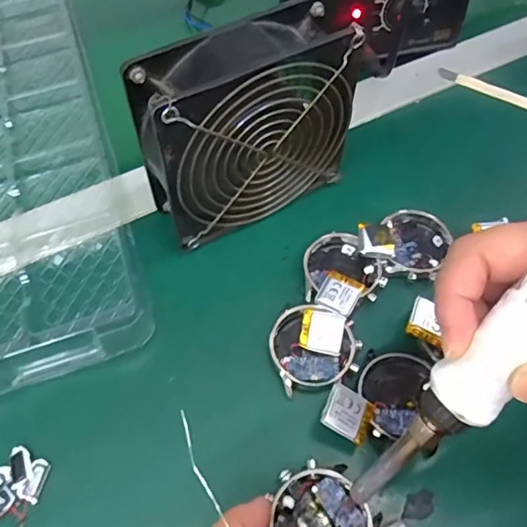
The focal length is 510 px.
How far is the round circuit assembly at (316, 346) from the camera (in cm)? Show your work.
Edges: (271, 360), (353, 333)
Real size ≈ 4.7 cm
Size in the image = √((353 - 271)² + (360 - 333)²) = 86 px
Depth = focal length × real size / size in the image = 510 × 4.7 / 86 = 27.9 cm
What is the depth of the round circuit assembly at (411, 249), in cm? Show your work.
Edges: (358, 239), (453, 240)
Real size ≈ 5.9 cm
Size in the image = √((453 - 358)² + (240 - 239)²) = 95 px
Depth = focal length × real size / size in the image = 510 × 5.9 / 95 = 31.7 cm
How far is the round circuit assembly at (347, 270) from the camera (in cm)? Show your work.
Edges: (347, 233), (347, 317)
Real size ≈ 5.0 cm
Size in the image = 317 - 233 = 84 px
Depth = focal length × real size / size in the image = 510 × 5.0 / 84 = 30.4 cm
